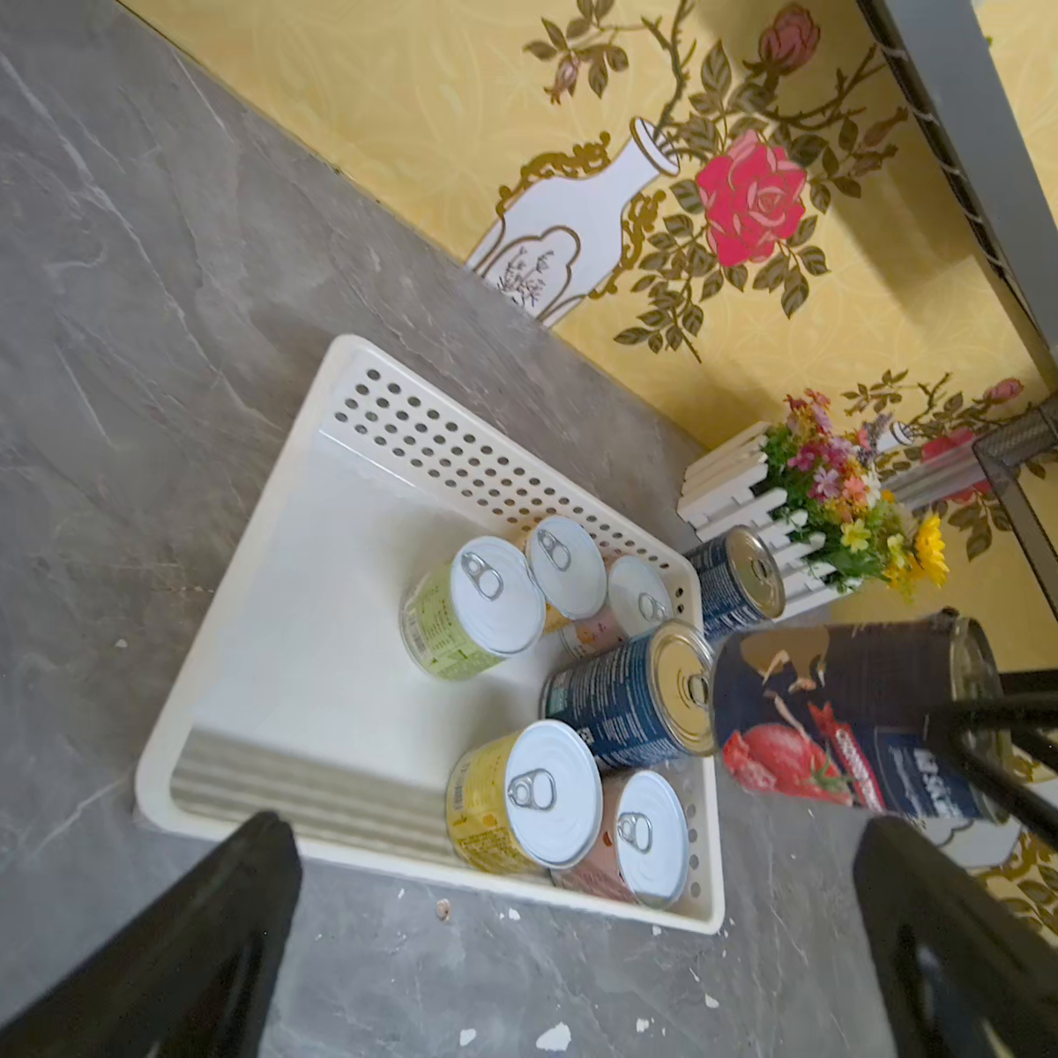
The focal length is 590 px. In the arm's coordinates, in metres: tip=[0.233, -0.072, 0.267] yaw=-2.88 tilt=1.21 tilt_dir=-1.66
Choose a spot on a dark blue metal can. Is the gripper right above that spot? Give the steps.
Dark blue metal can: at (630, 698)
Where the gripper would land: (152, 912)
Offset right in the picture ~ 0.213 m
Offset up in the picture ~ 0.113 m
Picture right, in the arm's axes = (cos(yaw), sin(yaw)) = (cos(-2.88), sin(-2.88)) = (-0.966, -0.259)
Picture up, in the arm's axes = (-sin(yaw), cos(yaw)) = (0.259, -0.966)
Move = offset right * picture right + offset up * picture up = 0.213 * (-0.966, -0.259) + 0.113 * (0.259, -0.966) = (-0.176, -0.164) m
New position = tip + move = (0.233, -0.072) + (-0.176, -0.164) = (0.057, -0.236) m
Distance to move = sqrt((-0.176)**2 + (-0.164)**2) = 0.241 m
Lined up (within 0.02 m)? 0.241 >= 0.02, so no
